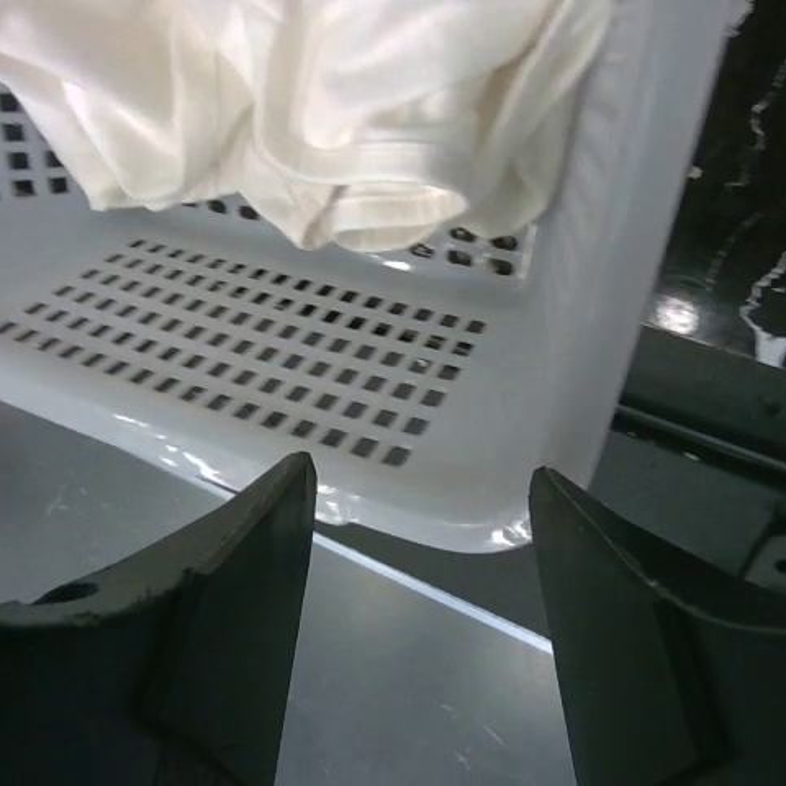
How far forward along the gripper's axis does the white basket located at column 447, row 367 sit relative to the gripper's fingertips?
62 mm
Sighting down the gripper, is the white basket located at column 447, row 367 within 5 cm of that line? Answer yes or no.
yes
